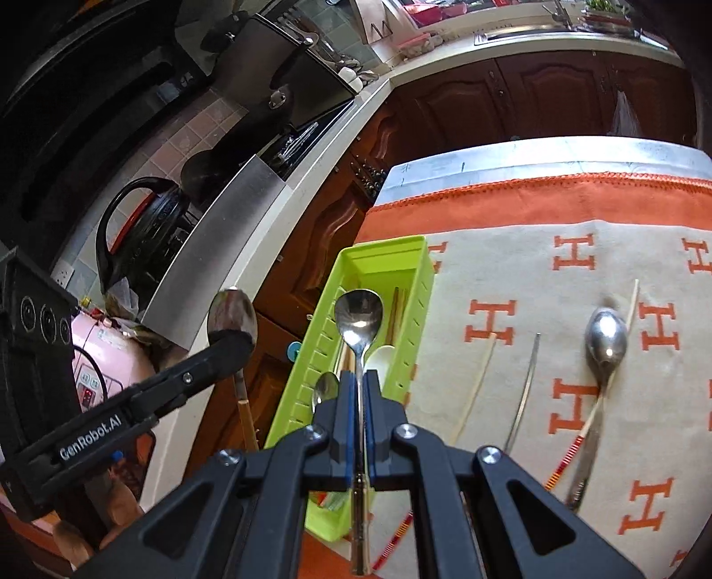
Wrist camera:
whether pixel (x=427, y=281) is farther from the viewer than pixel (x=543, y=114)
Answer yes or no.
No

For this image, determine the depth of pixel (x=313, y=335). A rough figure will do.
Around 297 millimetres

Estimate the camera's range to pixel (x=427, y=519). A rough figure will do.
Around 45 millimetres

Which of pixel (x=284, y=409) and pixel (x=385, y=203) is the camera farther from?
Pixel (x=385, y=203)

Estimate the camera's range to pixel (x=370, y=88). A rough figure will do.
Around 656 millimetres

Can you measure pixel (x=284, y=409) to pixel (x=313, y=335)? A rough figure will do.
Around 87 millimetres

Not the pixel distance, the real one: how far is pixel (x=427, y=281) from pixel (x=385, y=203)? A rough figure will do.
Around 212 millimetres

